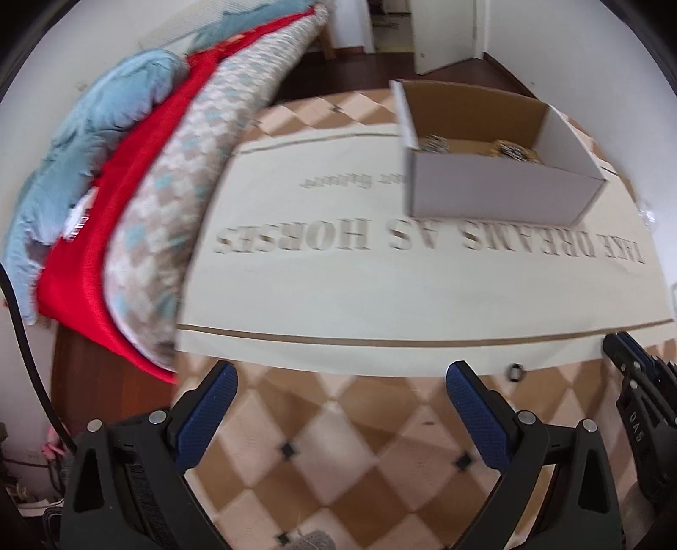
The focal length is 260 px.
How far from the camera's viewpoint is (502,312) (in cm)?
16.3

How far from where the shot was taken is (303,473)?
14.5cm

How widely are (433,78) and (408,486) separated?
172.8 centimetres

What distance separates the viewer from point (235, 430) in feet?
0.535

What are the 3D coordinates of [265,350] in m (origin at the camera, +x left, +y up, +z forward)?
(0.055, -0.047, 0.184)

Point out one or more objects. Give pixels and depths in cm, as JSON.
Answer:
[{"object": "checkered brown cloth", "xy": [339, 444], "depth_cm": 15.0}, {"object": "white cardboard box", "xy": [499, 186], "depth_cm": 15.5}]

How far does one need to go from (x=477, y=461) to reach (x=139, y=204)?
1.469ft

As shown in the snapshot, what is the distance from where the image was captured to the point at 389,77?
1.141 metres

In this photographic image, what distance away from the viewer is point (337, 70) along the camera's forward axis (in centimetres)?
128.3

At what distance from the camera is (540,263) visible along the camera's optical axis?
0.169 metres

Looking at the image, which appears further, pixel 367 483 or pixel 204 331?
pixel 204 331

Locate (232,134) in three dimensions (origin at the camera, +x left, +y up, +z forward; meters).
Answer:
(0.188, 0.266, 0.368)

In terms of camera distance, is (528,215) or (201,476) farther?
(528,215)

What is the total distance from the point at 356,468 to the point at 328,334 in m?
0.098

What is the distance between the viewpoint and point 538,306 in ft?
0.517

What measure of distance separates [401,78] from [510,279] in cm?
154.9

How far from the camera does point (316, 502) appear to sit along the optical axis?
0.134 meters

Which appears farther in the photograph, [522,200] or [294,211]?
[294,211]
